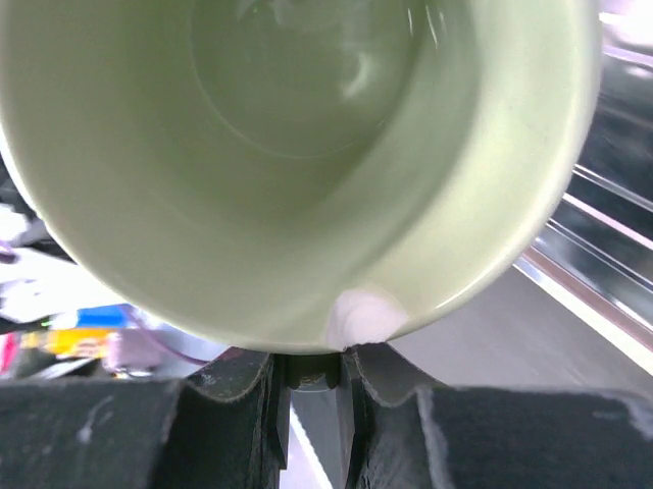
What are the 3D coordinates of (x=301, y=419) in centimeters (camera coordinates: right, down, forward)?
(-3.0, 20.7, 48.0)

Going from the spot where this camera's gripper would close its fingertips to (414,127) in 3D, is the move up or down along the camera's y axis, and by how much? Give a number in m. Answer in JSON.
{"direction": "up", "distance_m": 0.058}

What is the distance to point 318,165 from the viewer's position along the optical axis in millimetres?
135

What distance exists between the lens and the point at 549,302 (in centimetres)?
30.7

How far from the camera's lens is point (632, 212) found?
27.6 centimetres

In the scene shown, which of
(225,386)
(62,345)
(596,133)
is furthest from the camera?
(62,345)

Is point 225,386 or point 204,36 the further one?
point 204,36

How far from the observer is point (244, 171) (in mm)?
124

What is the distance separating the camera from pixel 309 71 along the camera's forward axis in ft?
0.42

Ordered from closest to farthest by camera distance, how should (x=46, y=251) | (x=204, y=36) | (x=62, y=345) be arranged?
(x=204, y=36), (x=46, y=251), (x=62, y=345)

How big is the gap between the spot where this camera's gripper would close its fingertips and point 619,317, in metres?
0.24

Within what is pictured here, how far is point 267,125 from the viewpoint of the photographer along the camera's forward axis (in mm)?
133

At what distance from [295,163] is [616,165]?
0.889 ft

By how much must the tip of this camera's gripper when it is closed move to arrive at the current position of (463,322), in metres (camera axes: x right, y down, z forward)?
(0.126, 0.046, 0.207)

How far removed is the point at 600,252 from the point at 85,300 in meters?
0.52

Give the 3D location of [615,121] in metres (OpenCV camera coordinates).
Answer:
(0.214, -0.094, 0.292)

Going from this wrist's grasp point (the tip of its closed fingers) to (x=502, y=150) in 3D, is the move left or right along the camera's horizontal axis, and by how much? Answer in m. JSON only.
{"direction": "right", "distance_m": 0.047}

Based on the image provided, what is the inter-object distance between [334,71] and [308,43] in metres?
0.01

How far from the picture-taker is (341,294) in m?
0.10

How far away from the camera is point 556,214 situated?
31.3 centimetres

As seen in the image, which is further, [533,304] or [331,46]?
[533,304]

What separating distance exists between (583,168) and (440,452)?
0.34 metres

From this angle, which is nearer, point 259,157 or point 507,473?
point 507,473

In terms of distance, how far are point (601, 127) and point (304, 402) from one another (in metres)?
0.41

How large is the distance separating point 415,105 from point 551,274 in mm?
236

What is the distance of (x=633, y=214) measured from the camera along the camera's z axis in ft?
0.90

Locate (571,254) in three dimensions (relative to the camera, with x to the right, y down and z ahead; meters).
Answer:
(0.185, 0.005, 0.299)
